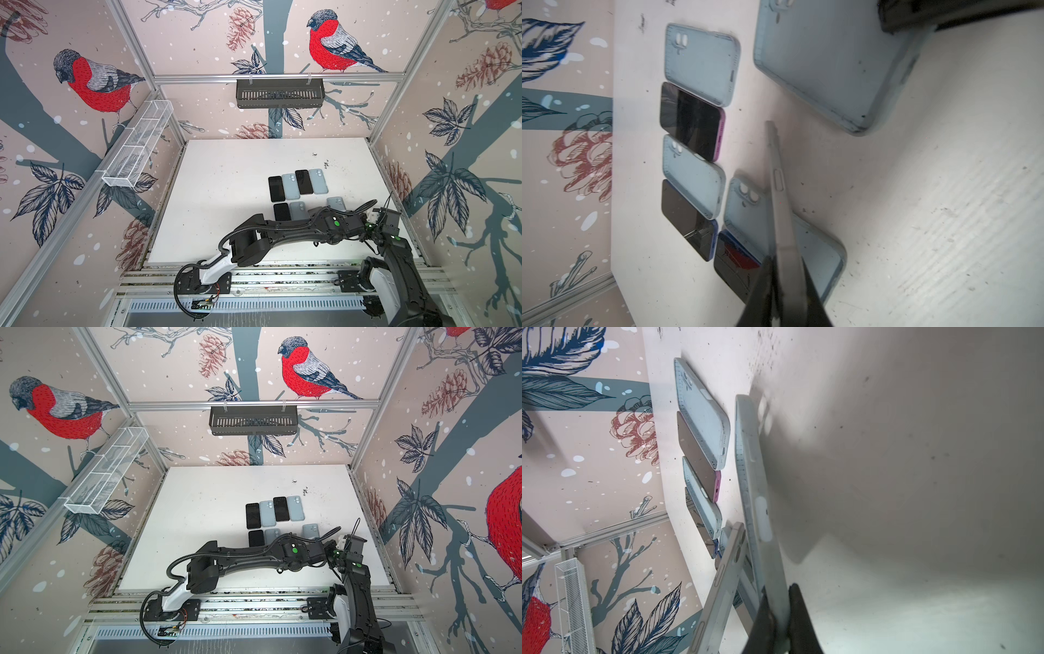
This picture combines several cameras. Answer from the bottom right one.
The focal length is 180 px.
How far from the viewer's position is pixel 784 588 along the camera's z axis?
0.259ft

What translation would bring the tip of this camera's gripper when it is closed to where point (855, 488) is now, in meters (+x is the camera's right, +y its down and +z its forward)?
(0.043, -0.050, 0.012)

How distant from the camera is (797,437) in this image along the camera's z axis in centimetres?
13.0

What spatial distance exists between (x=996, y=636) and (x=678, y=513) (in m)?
0.707

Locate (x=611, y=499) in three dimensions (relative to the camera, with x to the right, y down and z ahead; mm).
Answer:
(-661, 41, 707)

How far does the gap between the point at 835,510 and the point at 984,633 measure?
0.080 m

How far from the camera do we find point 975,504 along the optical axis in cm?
7.0

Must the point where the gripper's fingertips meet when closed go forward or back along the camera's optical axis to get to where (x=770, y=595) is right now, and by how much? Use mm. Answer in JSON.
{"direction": "back", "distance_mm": 18}

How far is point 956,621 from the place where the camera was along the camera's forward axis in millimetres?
84

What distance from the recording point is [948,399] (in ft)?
0.224

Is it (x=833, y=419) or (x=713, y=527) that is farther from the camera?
(x=713, y=527)

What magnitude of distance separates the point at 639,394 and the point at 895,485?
65.2cm

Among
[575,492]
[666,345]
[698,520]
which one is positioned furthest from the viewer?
[575,492]

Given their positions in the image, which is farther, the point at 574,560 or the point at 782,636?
the point at 574,560

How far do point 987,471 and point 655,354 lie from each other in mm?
500

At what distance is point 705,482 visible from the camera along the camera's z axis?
0.291 meters

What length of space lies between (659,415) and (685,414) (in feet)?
0.804

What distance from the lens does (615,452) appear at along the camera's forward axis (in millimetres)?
586

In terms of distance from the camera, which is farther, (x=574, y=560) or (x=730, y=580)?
(x=574, y=560)

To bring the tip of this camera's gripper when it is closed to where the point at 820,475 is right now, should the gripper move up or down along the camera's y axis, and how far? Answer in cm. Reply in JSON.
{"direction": "up", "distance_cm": 5.8}

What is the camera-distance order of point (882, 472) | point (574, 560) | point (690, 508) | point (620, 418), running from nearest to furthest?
point (882, 472), point (690, 508), point (620, 418), point (574, 560)

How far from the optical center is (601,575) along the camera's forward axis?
0.734 meters

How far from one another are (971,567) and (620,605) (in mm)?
1028

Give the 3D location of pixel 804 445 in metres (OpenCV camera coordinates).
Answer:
(0.015, -0.027, 0.127)

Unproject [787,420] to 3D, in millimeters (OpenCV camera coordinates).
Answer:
(4, -45, 133)

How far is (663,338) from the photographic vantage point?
0.992 ft

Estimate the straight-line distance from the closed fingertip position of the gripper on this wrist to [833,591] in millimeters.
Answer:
65
